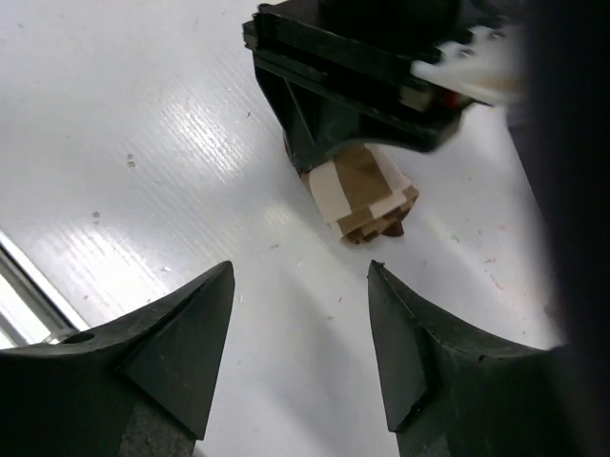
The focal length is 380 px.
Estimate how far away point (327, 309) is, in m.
0.24
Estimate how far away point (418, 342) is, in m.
0.08
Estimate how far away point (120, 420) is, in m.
0.07
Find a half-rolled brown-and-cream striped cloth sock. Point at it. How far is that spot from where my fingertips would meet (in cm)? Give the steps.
Where the fingertips would meet: at (299, 273), depth ≈ 14.9 cm
Half-rolled brown-and-cream striped cloth sock: at (363, 195), depth ≈ 20.8 cm
Forward = object depth − fingertip depth = 20.8 − 14.9 = 5.9 cm
Right of the fingertips ≈ 3.3 cm
Down from the fingertips ≈ -3.6 cm
Straight-line distance = √(forward² + right² + down²) = √(5.9² + 3.3² + (-3.6)²) = 7.7 cm
